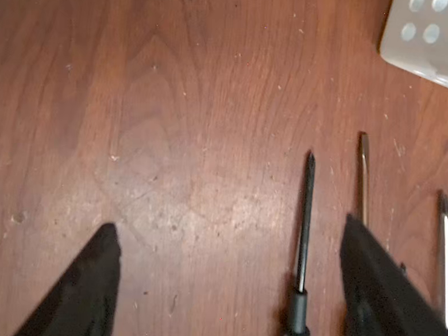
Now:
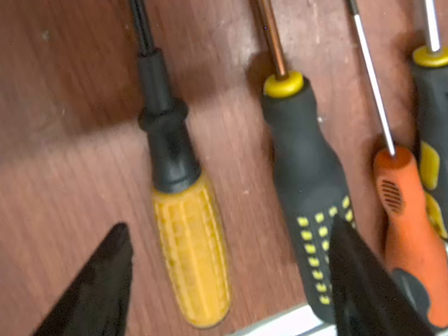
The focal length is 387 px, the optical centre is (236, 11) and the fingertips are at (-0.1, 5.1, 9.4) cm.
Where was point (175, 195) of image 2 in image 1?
out of view
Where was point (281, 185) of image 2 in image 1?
out of view
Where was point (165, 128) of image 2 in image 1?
out of view
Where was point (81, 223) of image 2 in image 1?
out of view
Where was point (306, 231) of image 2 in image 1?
out of view
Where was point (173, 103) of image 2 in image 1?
[304, 329]
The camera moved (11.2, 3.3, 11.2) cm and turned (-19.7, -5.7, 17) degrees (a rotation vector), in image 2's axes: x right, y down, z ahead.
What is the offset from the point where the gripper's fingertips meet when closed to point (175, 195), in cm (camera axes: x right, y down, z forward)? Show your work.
Match in image 1: out of view, so can't triangulate
Depth ≈ 12.6 cm
Right of the camera ≈ -2.0 cm
Down from the camera ≈ 5.6 cm
Offset = (right, down, depth) − fingertips = (-2.0, 5.6, 12.6) − (-0.1, 5.1, 9.4) = (-1.9, 0.5, 3.2) cm
Between the fingers? no
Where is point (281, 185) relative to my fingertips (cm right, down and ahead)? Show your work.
Match in image 1: out of view, so can't triangulate
Depth ≈ 13.8 cm
Right of the camera ≈ 1.6 cm
Down from the camera ≈ 5.8 cm
Offset = (right, down, depth) − fingertips = (1.6, 5.8, 13.8) − (-0.1, 5.1, 9.4) = (1.7, 0.7, 4.4) cm
Between the fingers? no
